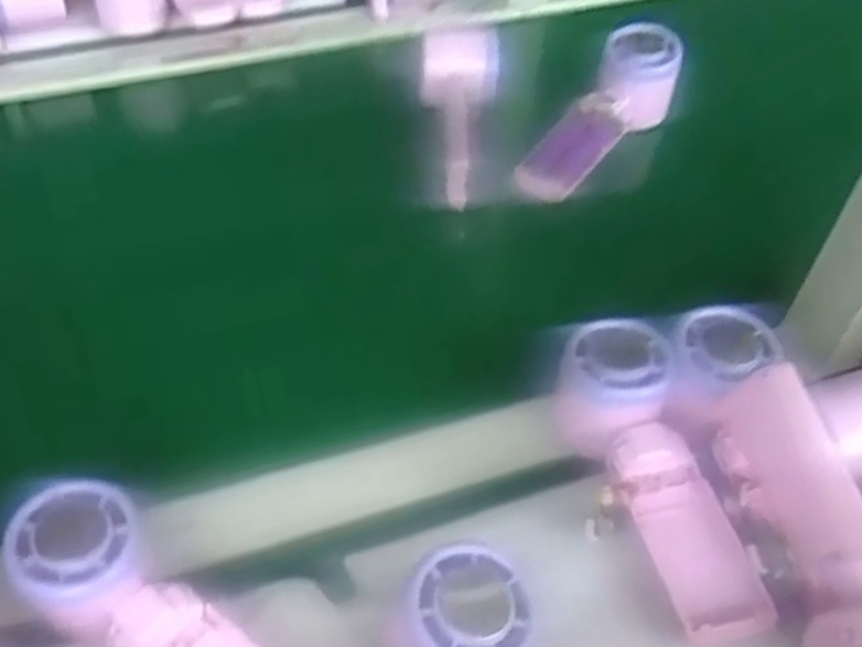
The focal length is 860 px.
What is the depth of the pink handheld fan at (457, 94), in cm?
60.8
